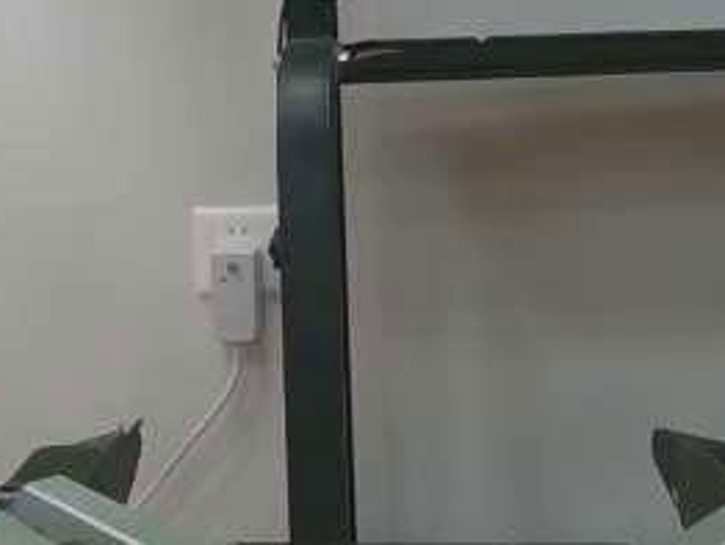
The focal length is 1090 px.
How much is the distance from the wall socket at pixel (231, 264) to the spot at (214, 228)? 4.2 centimeters.
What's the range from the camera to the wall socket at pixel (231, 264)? 100.0 centimeters.
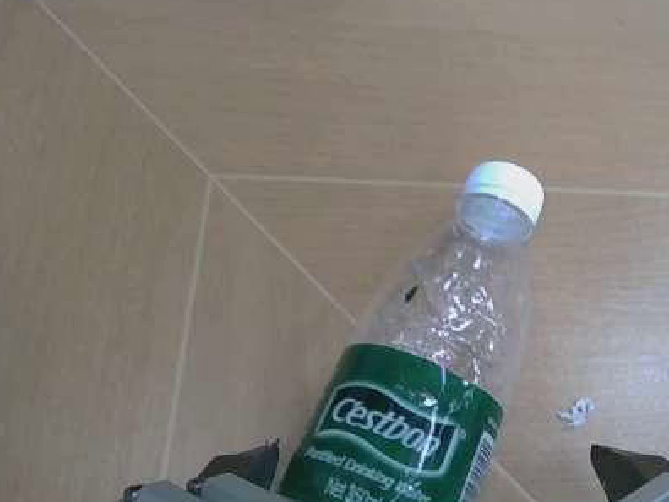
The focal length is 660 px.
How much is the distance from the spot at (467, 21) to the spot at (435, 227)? 12.5 centimeters.
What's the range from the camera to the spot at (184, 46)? 34.7 centimeters.
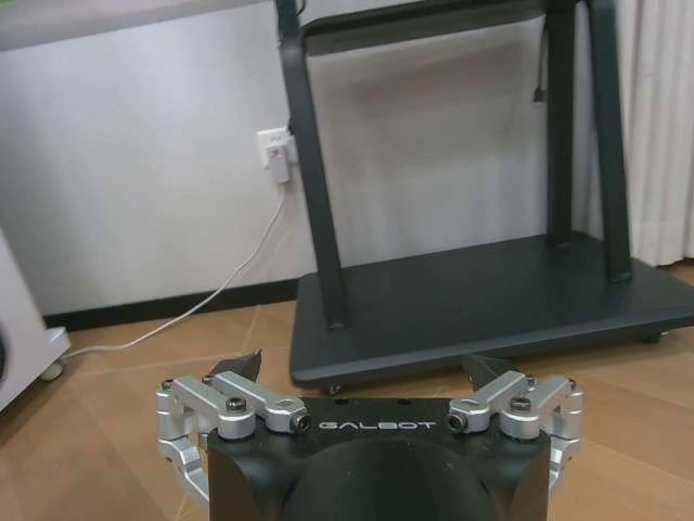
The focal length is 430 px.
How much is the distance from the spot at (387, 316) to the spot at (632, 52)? 68.8 centimeters.
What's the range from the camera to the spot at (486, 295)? 80.9 centimeters.
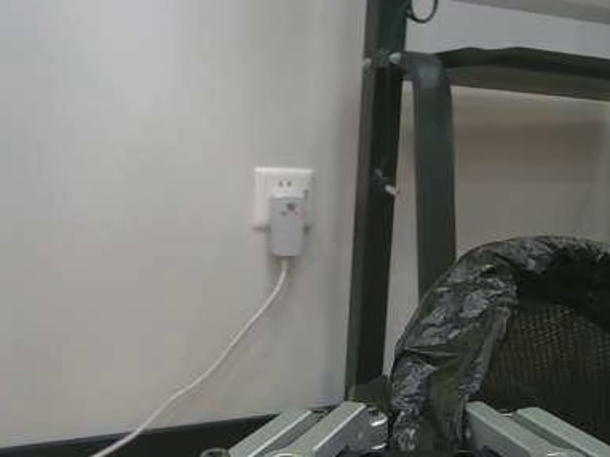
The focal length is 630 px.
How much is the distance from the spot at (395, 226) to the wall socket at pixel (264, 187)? 21.6 centimeters.
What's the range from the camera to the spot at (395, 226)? 96.8 centimeters.
